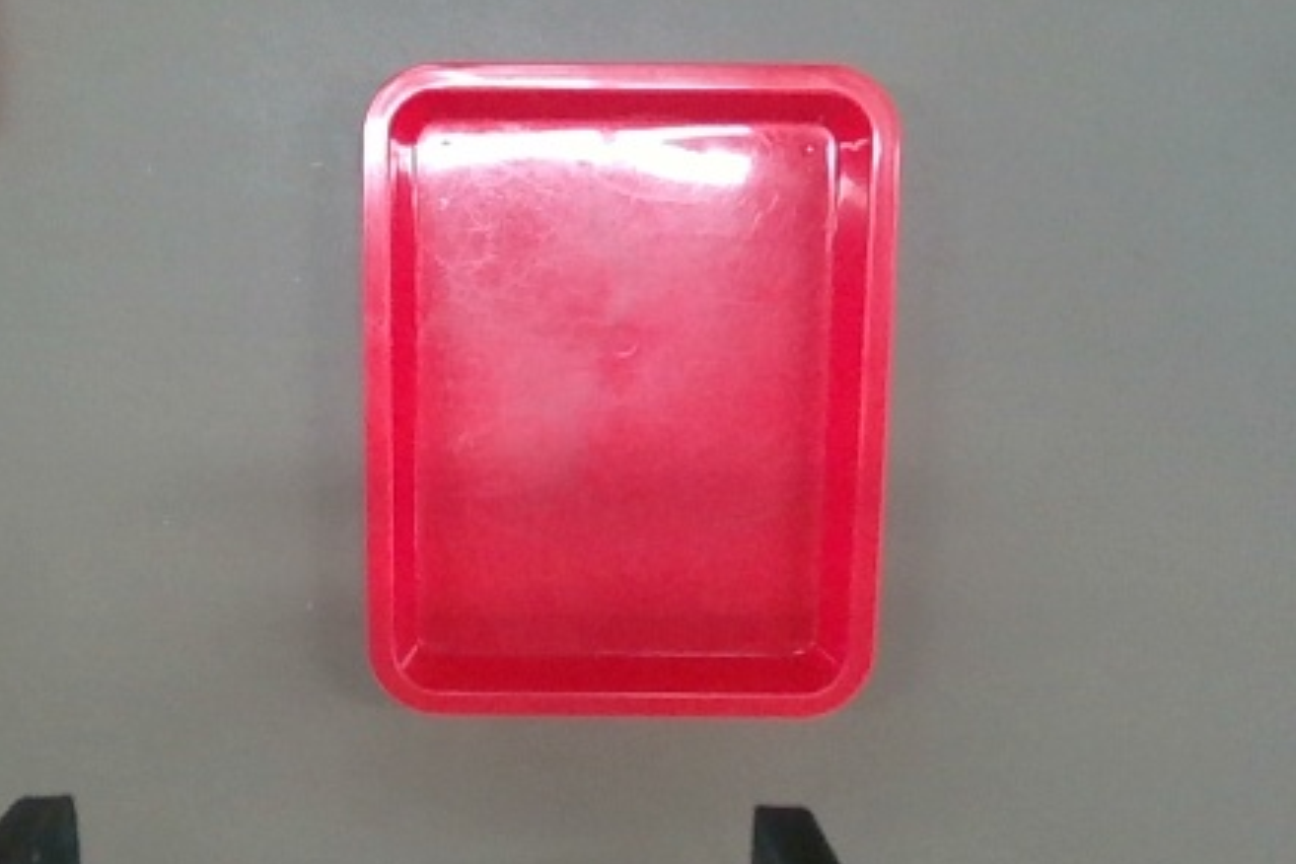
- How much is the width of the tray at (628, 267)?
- 26.5 centimeters
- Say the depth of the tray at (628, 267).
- 59.9 centimeters
